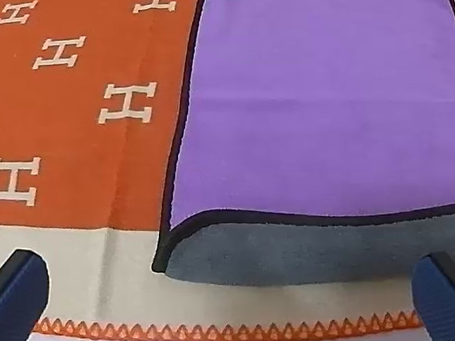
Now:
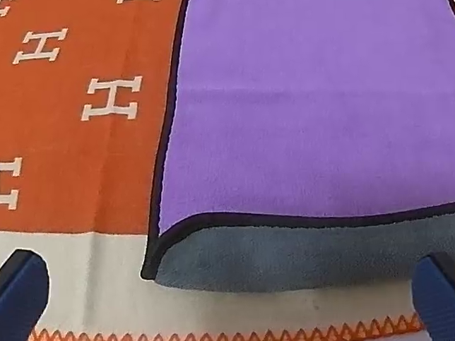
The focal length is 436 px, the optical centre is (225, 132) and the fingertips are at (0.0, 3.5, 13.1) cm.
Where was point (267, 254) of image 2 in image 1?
[273, 251]
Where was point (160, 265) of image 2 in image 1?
[170, 259]
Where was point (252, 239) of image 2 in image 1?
[259, 236]
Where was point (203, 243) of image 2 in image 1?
[211, 239]
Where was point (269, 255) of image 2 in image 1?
[275, 252]
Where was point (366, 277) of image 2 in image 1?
[369, 275]
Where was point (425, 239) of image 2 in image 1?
[426, 239]
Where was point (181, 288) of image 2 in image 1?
[190, 281]
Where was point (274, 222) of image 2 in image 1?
[280, 220]
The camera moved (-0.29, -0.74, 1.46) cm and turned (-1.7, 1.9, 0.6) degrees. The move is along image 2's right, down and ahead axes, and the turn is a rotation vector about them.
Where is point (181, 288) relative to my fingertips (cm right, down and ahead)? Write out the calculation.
In image 1: (190, 281)
Lens distortion: too large to triangulate
Estimated depth ≈ 25.1 cm
Right of the camera ≈ -2.7 cm
Down from the camera ≈ 9.5 cm
From the fingertips = (right, down, depth) − fingertips = (-2.7, 9.5, 25.1) − (0.0, 3.5, 13.1) = (-2.7, 6.0, 12.0) cm
Between the fingers? no
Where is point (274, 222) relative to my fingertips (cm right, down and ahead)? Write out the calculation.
In image 1: (280, 220)
Lens distortion: small
Without the rotation = (280, 220) rotated by (1.7, -1.9, -0.6) degrees = (266, 206)
Disparity in y = 206 − 222 = -16 px
Pixels from centre = 206 − 132 = 74 px
Depth = (focal length × move down − pixels from centre × move ahead) ÷ disparity = (436 × (-0.74) − 74 × 1.46) ÷ (-16) = (-322.64 − 108.04) ÷ (-16) = -430.68 ÷ (-16) = 26.9 cm
Right of the camera ≈ 3.1 cm
Down from the camera ≈ 5.7 cm
From the fingertips = (right, down, depth) − fingertips = (3.1, 5.7, 26.9) − (0.0, 3.5, 13.1) = (3.1, 2.2, 13.8) cm
Between the fingers? no
